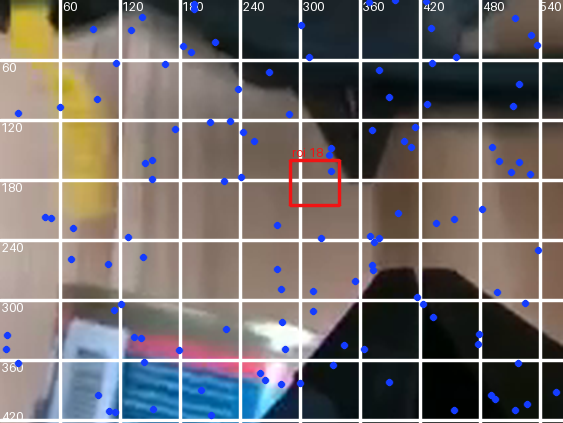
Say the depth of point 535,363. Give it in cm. 7.7 cm
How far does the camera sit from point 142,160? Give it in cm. 29.8 cm
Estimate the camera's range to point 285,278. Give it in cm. 28.5 cm
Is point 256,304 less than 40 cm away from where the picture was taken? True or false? true
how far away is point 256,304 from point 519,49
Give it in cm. 13.1 cm
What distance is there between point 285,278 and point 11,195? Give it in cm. 9.6 cm
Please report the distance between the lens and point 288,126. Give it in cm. 30.1 cm
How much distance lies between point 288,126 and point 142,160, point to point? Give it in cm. 5.1 cm
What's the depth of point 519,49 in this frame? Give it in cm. 30.4 cm
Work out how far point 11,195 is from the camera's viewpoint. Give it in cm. 29.6 cm
